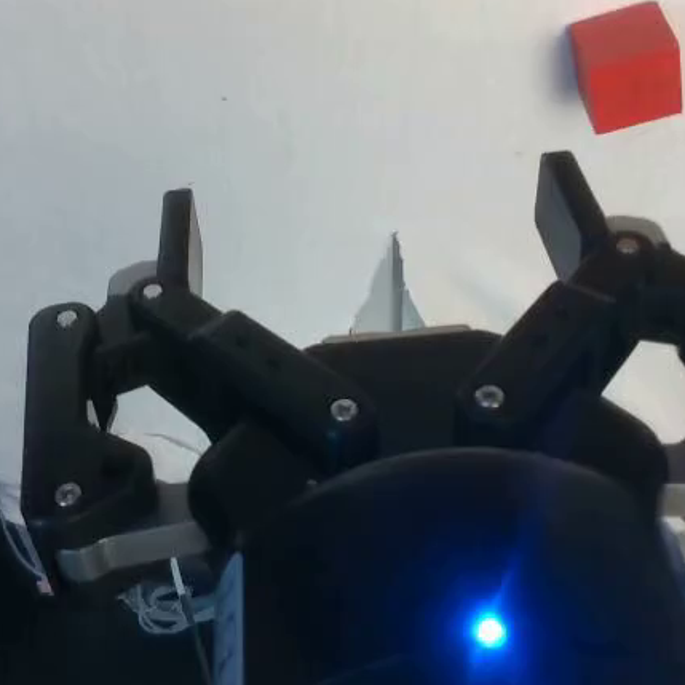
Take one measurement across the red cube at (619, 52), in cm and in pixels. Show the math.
Physical span ≈ 6.6 cm
Edges: (608, 12), (639, 123)
Apparent span = √((639 - 608)² + (123 - 12)²) = 115 px
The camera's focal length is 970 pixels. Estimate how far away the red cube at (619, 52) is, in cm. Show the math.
Depth = focal length × physical span / apparent span = 970 × 6.6 / 115 = 55.7 cm
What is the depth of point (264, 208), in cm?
68.0
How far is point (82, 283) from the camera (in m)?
0.736
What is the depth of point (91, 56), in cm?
59.4
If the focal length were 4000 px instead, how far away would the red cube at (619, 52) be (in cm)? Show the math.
Depth = focal length × physical span / apparent span = 4000 × 6.6 / 115 = 229.6 cm
